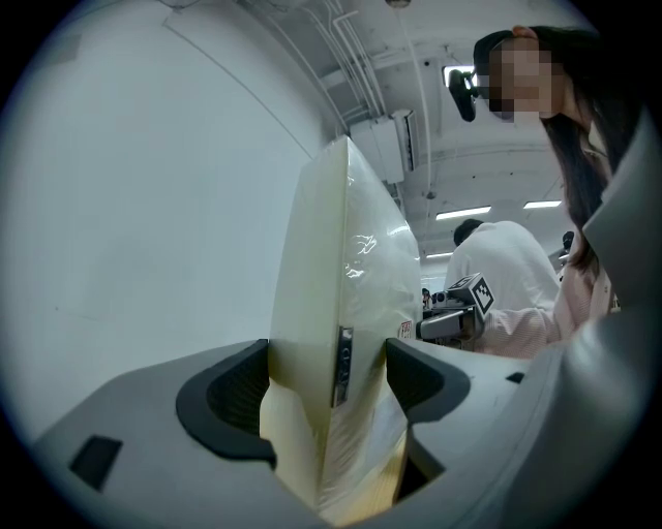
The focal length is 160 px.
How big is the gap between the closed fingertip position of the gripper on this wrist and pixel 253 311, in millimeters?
550

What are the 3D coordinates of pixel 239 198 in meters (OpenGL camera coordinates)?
(-0.344, 0.250, -0.519)

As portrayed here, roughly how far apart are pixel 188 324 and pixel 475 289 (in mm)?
676

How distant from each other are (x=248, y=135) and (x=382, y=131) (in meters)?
1.412

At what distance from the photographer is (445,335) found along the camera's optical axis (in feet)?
0.603

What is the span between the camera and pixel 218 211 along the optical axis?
447 millimetres

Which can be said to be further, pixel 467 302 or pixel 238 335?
pixel 238 335

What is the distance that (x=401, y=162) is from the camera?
64.27 inches

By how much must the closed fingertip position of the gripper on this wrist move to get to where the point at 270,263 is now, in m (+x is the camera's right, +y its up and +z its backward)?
(-0.264, 0.056, -0.538)

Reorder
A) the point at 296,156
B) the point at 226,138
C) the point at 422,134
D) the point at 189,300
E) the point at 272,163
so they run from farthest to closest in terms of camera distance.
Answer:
the point at 422,134, the point at 296,156, the point at 272,163, the point at 226,138, the point at 189,300

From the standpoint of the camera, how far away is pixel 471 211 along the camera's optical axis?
2.374m

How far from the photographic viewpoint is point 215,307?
0.423 metres

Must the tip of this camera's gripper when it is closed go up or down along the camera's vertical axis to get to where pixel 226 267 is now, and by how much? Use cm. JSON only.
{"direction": "up", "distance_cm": 4.5}

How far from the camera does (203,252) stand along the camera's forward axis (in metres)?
0.401

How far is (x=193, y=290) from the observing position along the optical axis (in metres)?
0.367

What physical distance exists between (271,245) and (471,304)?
0.690 meters

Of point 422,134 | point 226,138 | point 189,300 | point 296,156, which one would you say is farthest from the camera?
point 422,134

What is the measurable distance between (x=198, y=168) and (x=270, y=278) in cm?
49.2

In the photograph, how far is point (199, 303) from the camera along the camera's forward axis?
37.7cm

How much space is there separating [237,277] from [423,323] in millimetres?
557

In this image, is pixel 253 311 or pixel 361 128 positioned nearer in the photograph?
pixel 253 311

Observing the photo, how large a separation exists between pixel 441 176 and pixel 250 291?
12.175ft

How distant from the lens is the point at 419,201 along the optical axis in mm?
3291

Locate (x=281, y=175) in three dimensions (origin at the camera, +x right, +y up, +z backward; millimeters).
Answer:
(-251, 468, -730)

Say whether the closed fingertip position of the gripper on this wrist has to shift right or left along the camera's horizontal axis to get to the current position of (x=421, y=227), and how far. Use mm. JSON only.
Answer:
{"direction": "right", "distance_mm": 2766}

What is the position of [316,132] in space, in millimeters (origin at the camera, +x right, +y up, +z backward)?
(-117, 1108, -1077)
